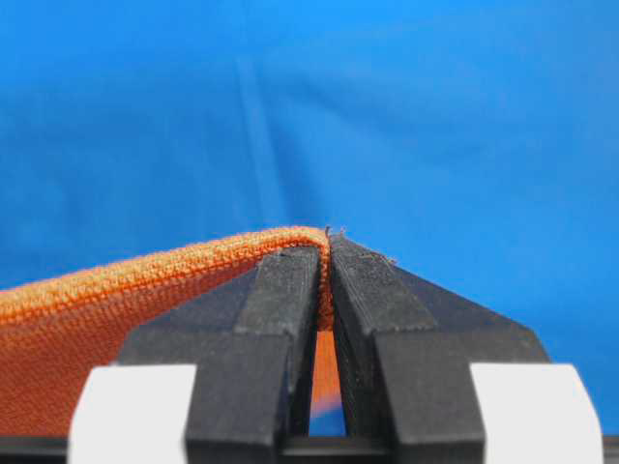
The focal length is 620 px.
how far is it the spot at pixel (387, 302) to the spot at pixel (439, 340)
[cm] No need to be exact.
2
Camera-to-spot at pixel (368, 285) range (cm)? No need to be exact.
10
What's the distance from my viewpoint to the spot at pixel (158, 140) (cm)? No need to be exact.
34
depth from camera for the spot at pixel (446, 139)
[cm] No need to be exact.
33
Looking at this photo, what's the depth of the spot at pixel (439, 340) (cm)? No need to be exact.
8
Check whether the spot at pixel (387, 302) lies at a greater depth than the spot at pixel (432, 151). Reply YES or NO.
NO
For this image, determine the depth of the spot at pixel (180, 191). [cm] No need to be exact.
33
